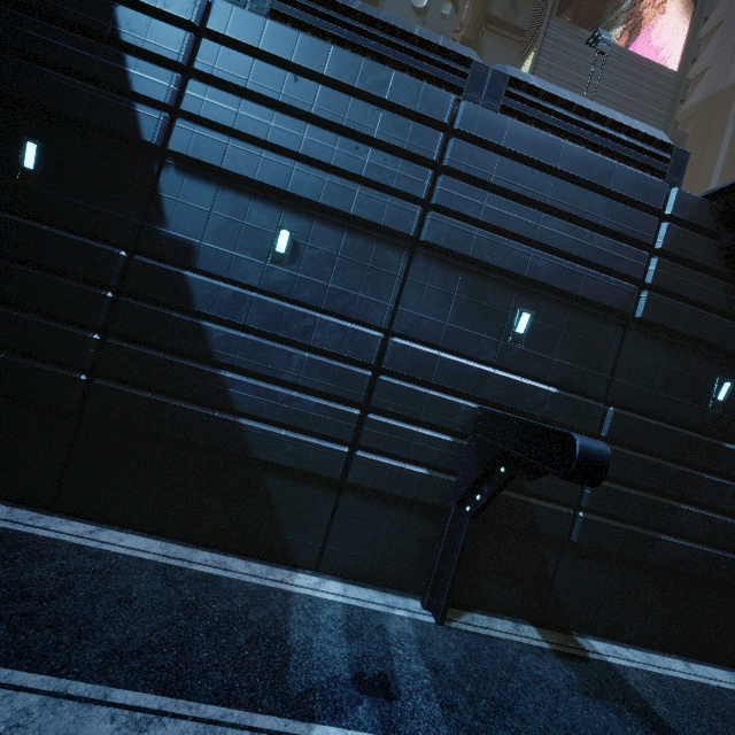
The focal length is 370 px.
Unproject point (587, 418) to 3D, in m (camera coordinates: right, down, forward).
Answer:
(5.59, 1.30, 9.34)

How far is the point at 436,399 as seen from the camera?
8852mm

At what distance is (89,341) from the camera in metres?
7.89

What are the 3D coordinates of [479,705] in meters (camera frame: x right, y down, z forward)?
(1.93, 5.82, 6.32)

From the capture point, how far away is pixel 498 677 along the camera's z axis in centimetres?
716

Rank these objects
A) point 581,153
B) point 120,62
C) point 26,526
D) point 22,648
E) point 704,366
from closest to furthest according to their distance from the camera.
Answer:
point 22,648, point 26,526, point 120,62, point 581,153, point 704,366

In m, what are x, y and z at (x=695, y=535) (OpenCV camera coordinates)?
(8.72, 4.47, 9.77)

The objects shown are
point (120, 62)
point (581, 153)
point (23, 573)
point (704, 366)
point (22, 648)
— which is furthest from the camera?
point (704, 366)

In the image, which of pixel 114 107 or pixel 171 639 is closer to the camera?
pixel 171 639

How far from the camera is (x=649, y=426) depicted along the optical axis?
9.55m

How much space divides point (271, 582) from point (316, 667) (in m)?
2.23

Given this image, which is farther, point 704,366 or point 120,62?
point 704,366

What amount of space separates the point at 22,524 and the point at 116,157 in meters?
7.93

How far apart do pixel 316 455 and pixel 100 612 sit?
14.7ft

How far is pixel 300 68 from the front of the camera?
838 cm

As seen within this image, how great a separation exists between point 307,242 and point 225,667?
812 centimetres

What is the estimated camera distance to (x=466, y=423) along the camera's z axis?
8.95 m

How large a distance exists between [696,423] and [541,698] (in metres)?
7.96

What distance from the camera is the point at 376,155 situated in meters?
8.58

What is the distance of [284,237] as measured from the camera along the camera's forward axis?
8.41 m

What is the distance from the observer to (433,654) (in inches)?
285

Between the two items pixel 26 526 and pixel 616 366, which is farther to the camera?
pixel 616 366

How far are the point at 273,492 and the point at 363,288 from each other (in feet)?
17.2
